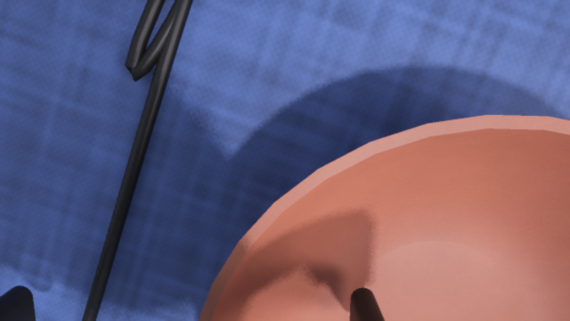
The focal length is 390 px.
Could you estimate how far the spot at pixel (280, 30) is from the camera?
124 mm
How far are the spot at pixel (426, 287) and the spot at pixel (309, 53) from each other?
88 mm
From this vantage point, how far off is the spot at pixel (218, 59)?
127 mm
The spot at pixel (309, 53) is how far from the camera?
125 mm
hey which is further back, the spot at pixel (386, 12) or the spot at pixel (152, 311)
The spot at pixel (152, 311)
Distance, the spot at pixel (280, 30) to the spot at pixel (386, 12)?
33 mm
